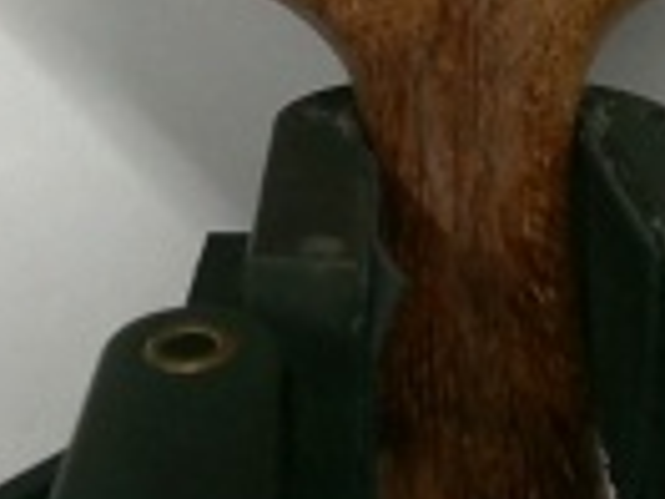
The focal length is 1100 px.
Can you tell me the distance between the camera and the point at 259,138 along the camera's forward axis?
0.400 feet

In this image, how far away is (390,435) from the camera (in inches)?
3.22

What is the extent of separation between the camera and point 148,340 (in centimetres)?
7.0

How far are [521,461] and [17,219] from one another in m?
0.065

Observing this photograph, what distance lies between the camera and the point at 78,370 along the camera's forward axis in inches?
4.75

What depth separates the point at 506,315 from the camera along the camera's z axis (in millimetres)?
80

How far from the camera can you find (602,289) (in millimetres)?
79

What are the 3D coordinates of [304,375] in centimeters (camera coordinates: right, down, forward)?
(-0.2, 0.8, 7.1)

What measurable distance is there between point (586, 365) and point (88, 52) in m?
0.068

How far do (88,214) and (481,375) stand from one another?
5.7cm

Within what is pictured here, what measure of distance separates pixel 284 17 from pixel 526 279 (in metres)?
0.054

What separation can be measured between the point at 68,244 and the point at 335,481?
5.8cm

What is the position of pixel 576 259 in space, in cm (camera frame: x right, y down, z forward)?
(1.8, 0.1, 8.2)

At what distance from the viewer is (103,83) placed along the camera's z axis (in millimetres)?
121

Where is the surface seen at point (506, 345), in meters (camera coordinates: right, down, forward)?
(0.013, 0.007, 0.080)

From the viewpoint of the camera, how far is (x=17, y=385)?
12.1 centimetres

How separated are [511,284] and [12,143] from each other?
65mm

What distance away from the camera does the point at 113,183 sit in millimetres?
121
